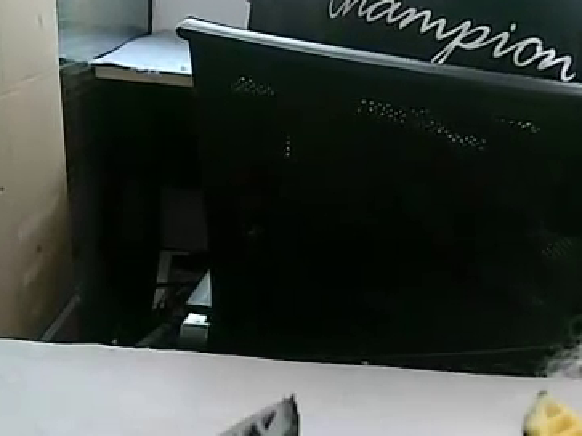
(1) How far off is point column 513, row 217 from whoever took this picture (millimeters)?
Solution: Looks like 552 millimeters.
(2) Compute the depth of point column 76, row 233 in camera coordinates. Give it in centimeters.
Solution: Around 143.6 centimeters.
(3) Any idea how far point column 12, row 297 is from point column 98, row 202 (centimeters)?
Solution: Looks like 42.7 centimeters.
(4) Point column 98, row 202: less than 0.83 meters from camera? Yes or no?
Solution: no
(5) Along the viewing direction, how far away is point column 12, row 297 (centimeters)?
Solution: About 115.9 centimeters.
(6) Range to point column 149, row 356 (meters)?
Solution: The depth is 0.451 meters.
